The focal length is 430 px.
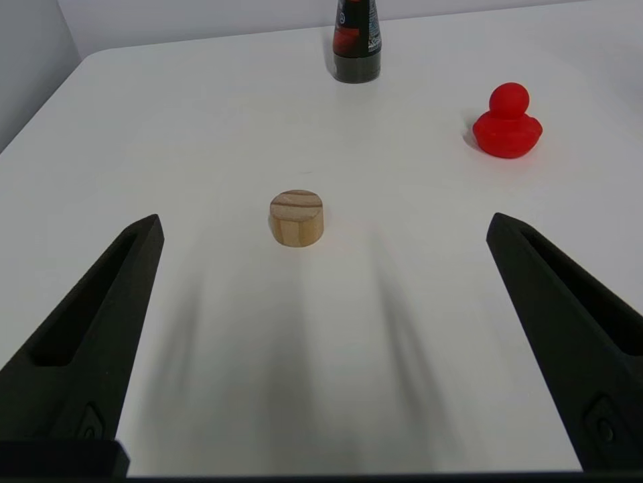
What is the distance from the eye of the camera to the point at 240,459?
172mm

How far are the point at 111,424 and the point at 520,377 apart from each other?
17.4 cm

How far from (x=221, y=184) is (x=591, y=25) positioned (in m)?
0.48

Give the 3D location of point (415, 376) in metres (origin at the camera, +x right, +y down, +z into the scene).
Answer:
(0.042, 0.061, 0.197)

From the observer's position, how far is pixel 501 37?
50.8 centimetres

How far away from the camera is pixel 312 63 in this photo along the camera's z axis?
1.579 ft

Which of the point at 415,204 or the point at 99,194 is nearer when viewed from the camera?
the point at 415,204

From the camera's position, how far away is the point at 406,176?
0.31 meters

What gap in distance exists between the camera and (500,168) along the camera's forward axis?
314 millimetres

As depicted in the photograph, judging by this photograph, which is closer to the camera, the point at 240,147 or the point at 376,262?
the point at 376,262

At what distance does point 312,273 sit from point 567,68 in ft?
1.19

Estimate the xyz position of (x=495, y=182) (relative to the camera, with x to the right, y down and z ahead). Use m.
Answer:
(0.119, -0.040, 0.302)

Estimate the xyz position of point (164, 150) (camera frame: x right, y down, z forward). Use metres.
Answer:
(-0.133, -0.076, 0.358)

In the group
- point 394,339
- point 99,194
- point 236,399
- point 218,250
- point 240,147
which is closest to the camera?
point 236,399

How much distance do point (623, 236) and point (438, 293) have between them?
0.393 ft

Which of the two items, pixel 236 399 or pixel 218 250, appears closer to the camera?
pixel 236 399

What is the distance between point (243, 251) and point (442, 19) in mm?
465

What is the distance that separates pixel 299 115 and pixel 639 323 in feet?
1.13

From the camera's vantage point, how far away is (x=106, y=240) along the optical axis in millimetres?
276

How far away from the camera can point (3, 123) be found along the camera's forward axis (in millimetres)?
395

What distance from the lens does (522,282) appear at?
10.5 centimetres

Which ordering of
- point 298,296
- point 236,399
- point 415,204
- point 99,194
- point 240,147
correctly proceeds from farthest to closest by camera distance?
point 240,147, point 99,194, point 415,204, point 298,296, point 236,399

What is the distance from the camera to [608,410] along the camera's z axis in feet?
0.25
